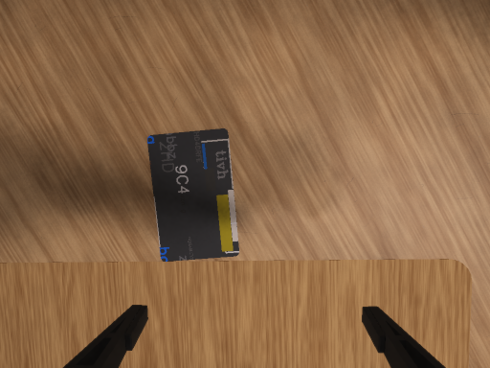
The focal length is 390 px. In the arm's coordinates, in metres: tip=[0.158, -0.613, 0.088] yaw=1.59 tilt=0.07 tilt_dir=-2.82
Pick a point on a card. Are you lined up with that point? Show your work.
Card: pixel (193, 195)
Where the gripper would land: (257, 244)
Offset right in the picture ≈ -0.042 m
Offset up in the picture ≈ 0.034 m
Picture right, in the arm's axes = (cos(yaw), sin(yaw)) = (cos(1.59), sin(1.59)) = (-0.019, 1.000)
Picture up, in the arm's axes = (-sin(yaw), cos(yaw)) = (-1.000, -0.019)
Move = offset right × picture right + offset up × picture up = -0.042 × (-0.019, 1.000) + 0.034 × (-1.000, -0.019) = (-0.033, -0.043) m
New position = tip + move = (0.158, -0.613) + (-0.033, -0.043) = (0.125, -0.656) m
Distance to move = √((-0.033)² + (-0.043)²) = 0.054 m
Lined up (within 0.02 m)? 0.054 ≥ 0.02, so no
